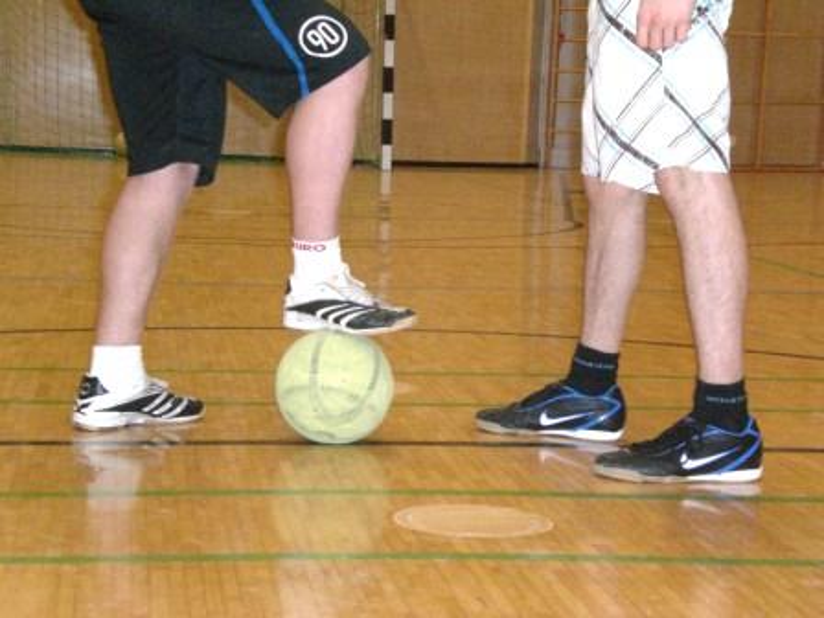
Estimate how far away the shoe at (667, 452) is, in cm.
363.0
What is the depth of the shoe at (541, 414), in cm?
404.6
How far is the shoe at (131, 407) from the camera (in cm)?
402.8
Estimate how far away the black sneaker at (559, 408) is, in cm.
404.6
